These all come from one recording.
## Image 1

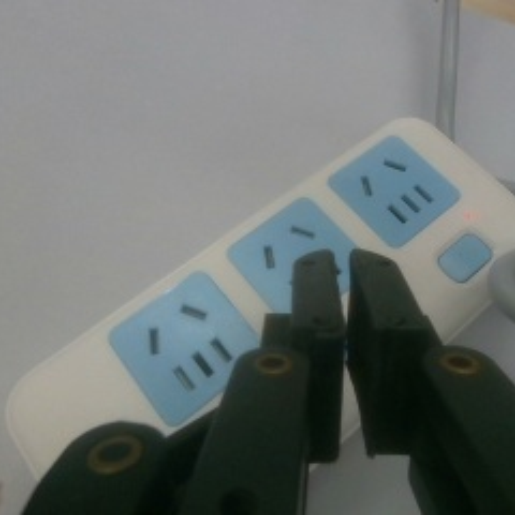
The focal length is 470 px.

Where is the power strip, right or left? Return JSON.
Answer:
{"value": "right"}
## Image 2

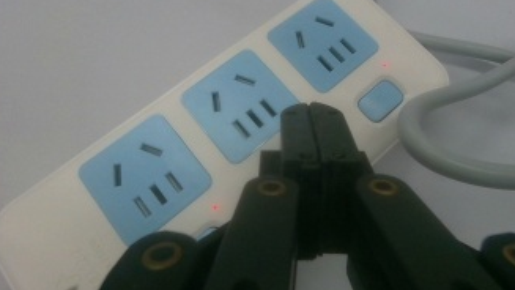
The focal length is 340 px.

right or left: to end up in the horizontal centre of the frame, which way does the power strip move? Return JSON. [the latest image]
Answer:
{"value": "right"}
